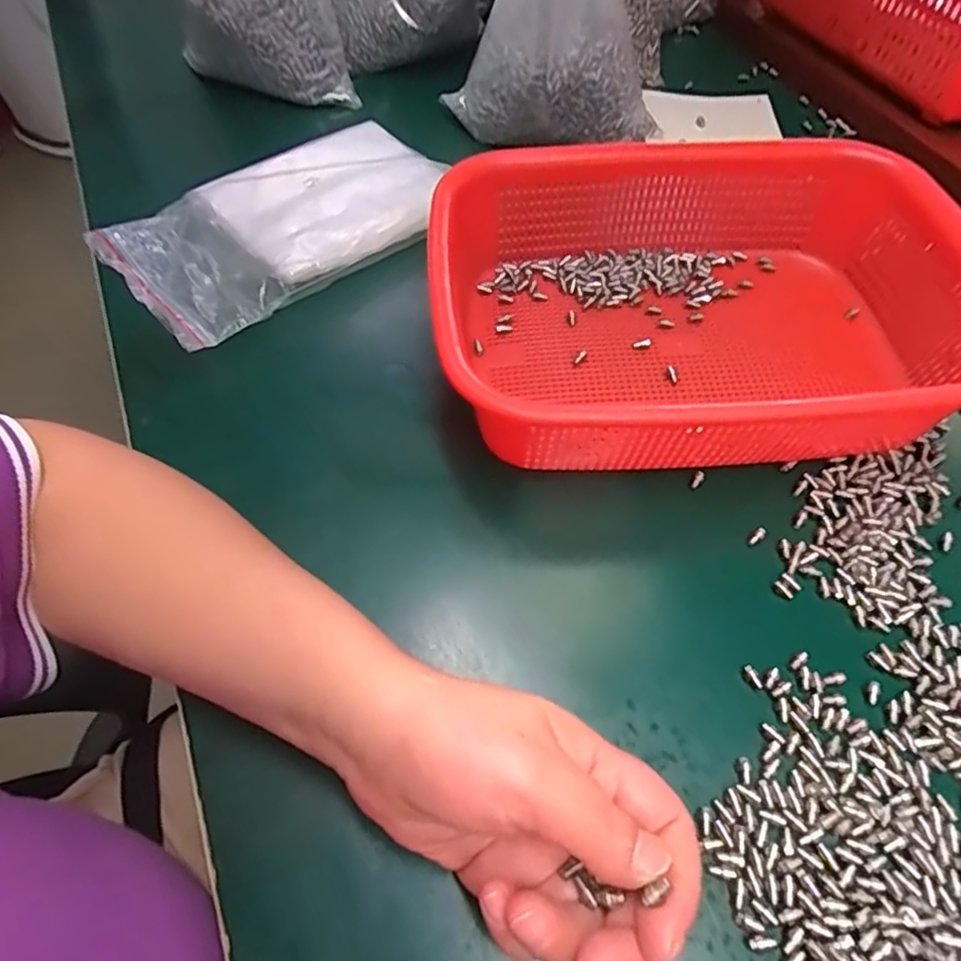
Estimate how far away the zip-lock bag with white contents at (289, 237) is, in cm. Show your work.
Edges: (135, 295), (448, 166)
Actual span: about 24.7 cm
Span in the image = sqrt((448 - 135)^2 + (295 - 166)^2) = 339 px
Focal length: about 610 px
Depth = focal length * actual span / span in the image = 610 * 24.7 / 339 = 44.4 cm
